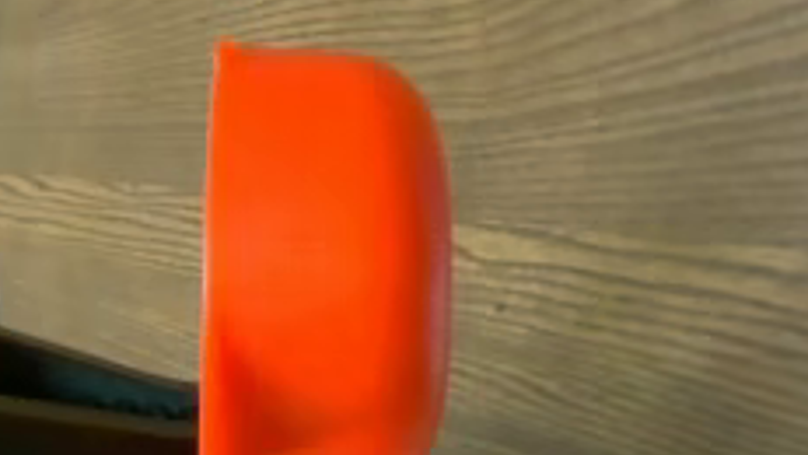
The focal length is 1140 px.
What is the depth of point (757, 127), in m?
0.348
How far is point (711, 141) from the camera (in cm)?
35.9
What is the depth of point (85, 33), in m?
0.719
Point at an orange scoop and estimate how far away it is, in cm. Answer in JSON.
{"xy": [327, 176], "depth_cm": 13.2}
